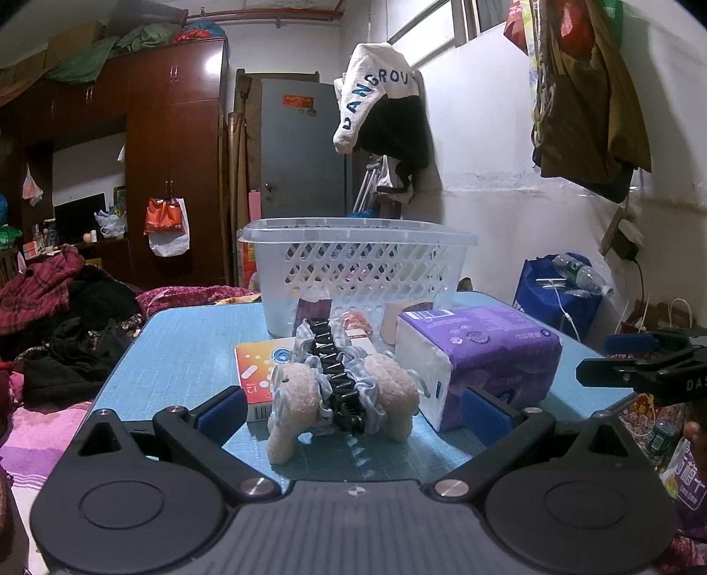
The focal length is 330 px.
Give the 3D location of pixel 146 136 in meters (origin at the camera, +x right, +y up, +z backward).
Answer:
(-1.530, 1.315, -1.821)

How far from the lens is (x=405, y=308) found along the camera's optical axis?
0.340 meters

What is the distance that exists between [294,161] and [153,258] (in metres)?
1.386

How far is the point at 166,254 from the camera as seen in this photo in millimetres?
2102

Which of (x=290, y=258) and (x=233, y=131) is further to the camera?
(x=233, y=131)

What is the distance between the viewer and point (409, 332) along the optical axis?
267mm

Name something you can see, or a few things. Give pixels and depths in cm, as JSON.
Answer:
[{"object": "white slotted basket", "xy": [358, 261], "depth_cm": 35.9}, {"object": "blue table", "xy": [177, 336], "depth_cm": 37.1}]

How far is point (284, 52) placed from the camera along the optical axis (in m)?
2.299

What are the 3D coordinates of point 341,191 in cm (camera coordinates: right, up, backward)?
(-11.0, 107.9, -275.9)

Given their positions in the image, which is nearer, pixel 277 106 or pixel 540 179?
pixel 540 179

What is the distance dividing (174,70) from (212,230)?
1.358 meters

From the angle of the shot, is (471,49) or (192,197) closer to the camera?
(471,49)

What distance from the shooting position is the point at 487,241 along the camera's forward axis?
1.125 meters

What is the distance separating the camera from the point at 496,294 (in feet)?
3.659

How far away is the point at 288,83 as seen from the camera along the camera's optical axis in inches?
88.53

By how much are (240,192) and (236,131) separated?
554 mm

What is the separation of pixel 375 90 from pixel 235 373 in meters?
1.343

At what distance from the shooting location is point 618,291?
623 millimetres
